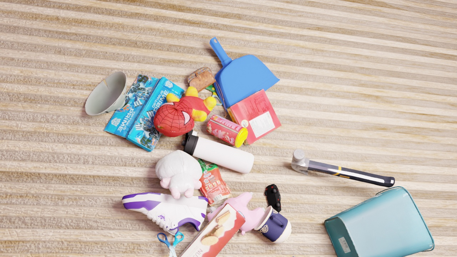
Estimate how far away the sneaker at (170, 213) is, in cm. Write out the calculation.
Edges: (121, 201), (207, 207)
Real size across the line of sight ≈ 24.5 cm
Size in the image = √((207 − 121)² + (207 − 201)²) = 86 px
Focal length ≈ 330 px
Depth = focal length × real size ÷ size in the image = 330 × 24.5 ÷ 86 = 94.0 cm
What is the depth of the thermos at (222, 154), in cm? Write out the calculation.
Edges: (184, 140), (252, 167)
Real size across the line of sight ≈ 23.5 cm
Size in the image = √((252 − 184)² + (167 − 140)²) = 73 px
Depth = focal length × real size ÷ size in the image = 330 × 23.5 ÷ 73 = 106.2 cm
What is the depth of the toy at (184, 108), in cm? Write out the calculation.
Edges: (196, 88), (165, 136)
Real size across the line of sight ≈ 17.7 cm
Size in the image = √((196 − 165)² + (136 − 88)²) = 57 px
Depth = focal length × real size ÷ size in the image = 330 × 17.7 ÷ 57 = 102.5 cm
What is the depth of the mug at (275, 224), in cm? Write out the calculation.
Edges: (262, 217), (289, 236)
Real size across the line of sight ≈ 9.8 cm
Size in the image = √((289 − 262)² + (236 − 217)²) = 33 px
Depth = focal length × real size ÷ size in the image = 330 × 9.8 ÷ 33 = 98.0 cm
